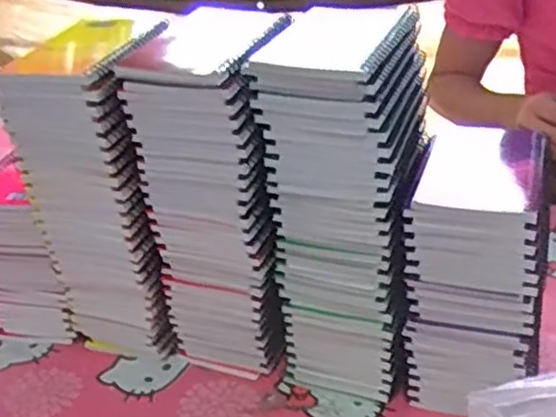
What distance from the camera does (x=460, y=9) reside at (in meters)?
1.04

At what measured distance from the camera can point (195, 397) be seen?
24.09 inches

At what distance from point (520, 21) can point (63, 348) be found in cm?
73.4

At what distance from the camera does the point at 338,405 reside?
590mm

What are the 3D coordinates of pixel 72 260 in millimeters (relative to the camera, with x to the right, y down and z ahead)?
(-174, 44, 608)

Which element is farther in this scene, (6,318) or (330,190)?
(6,318)

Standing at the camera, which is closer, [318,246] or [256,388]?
[318,246]

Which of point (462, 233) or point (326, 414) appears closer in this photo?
point (462, 233)

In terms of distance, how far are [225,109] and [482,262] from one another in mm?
207

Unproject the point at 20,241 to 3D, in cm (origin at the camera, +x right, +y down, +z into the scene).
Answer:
(-23.0, 2.9, 63.9)

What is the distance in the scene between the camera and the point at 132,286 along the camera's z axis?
0.60 m

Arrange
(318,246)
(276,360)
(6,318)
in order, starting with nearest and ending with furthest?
1. (318,246)
2. (276,360)
3. (6,318)

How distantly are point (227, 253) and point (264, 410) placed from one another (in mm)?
142

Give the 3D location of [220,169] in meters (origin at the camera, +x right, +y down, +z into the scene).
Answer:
(-0.041, -0.027, 0.511)

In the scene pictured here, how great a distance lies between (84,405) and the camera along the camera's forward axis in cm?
62.3

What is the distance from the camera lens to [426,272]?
1.716ft

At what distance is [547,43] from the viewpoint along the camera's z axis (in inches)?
38.72

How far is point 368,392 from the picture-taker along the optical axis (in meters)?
0.59

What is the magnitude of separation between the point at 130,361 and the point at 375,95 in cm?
34.8

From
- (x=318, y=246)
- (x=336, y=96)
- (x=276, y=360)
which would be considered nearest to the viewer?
(x=336, y=96)

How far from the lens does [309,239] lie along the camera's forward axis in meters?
0.54

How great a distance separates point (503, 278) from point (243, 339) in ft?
0.73

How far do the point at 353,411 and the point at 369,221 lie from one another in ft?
0.56
